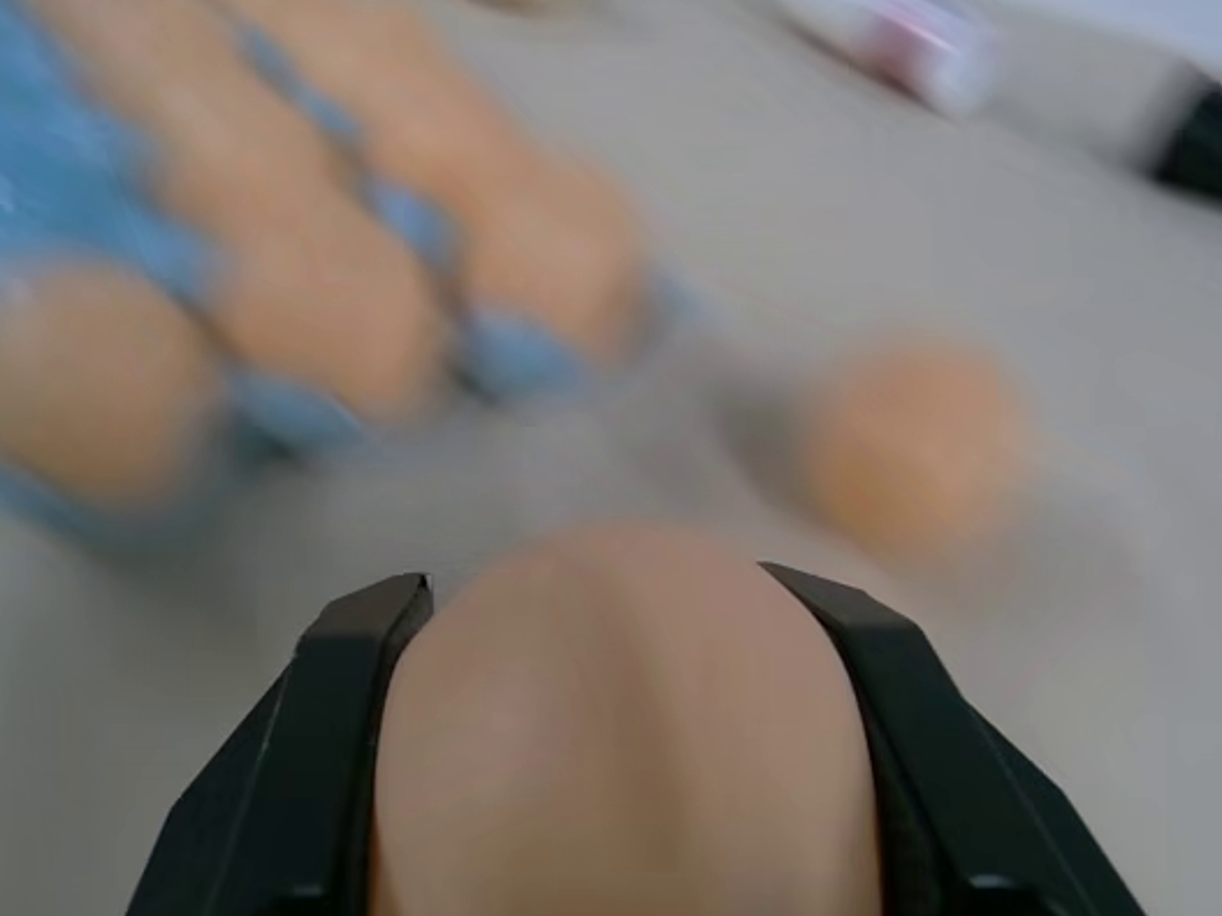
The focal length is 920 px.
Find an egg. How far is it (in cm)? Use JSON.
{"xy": [627, 873], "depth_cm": 5.6}
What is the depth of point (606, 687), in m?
0.062
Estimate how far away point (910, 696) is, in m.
0.067
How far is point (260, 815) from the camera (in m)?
0.059
